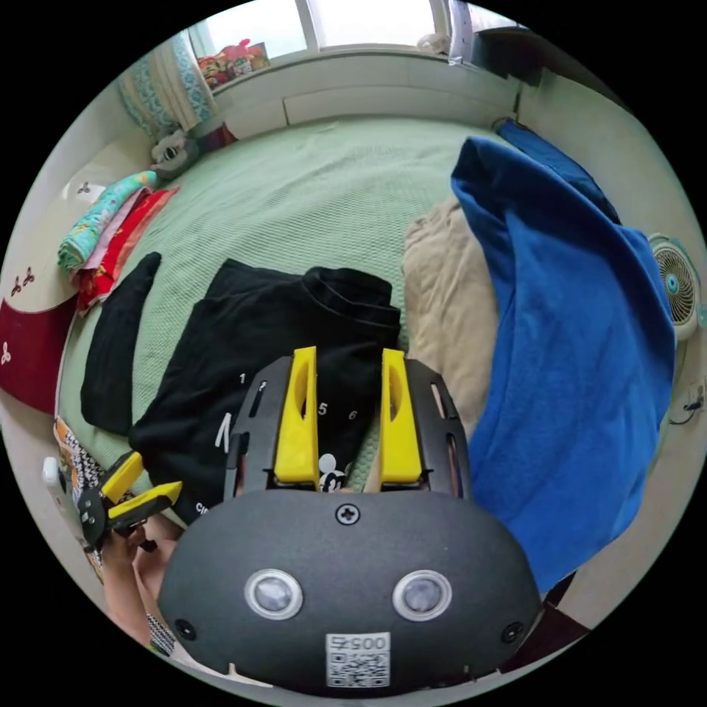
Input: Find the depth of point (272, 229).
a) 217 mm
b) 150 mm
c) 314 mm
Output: c
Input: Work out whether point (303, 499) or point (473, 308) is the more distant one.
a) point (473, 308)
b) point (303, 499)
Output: a
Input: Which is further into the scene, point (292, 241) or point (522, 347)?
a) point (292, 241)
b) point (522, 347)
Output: a
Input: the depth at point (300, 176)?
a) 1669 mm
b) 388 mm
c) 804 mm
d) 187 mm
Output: b
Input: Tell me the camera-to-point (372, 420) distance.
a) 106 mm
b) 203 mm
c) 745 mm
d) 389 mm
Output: b
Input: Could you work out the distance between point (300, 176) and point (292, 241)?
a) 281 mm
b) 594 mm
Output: a
